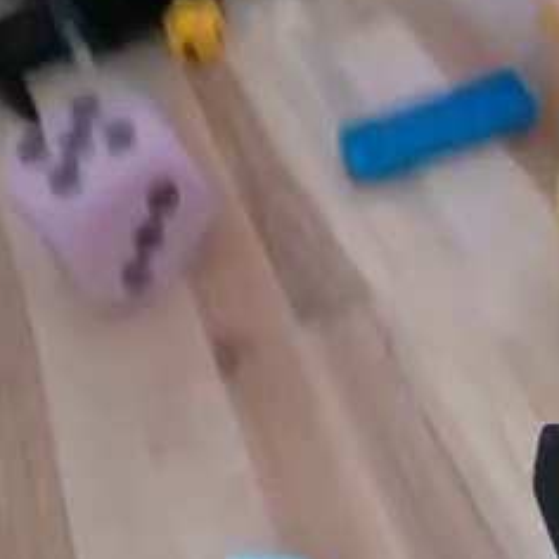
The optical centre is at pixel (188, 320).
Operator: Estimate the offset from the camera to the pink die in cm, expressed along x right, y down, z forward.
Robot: (-3.9, -6.3, 35.1)
